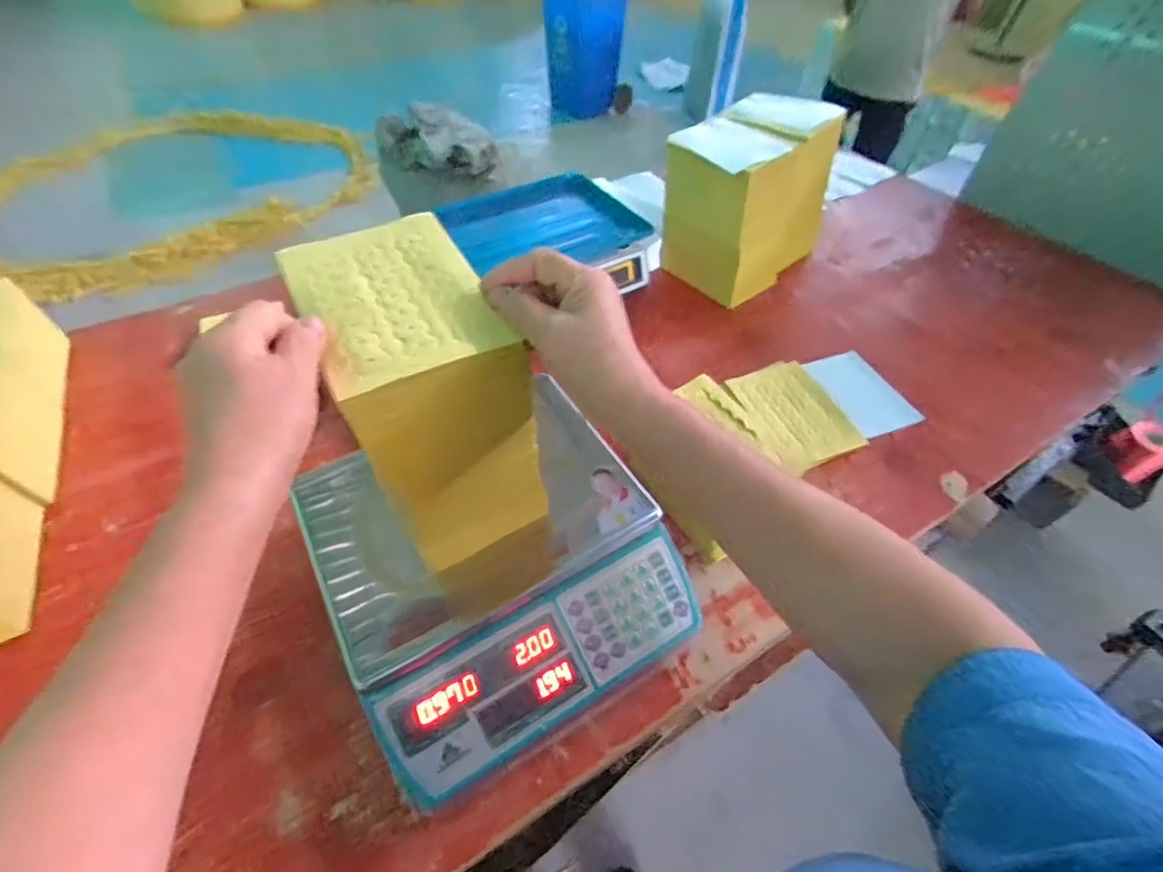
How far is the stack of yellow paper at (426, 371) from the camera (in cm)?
43.9
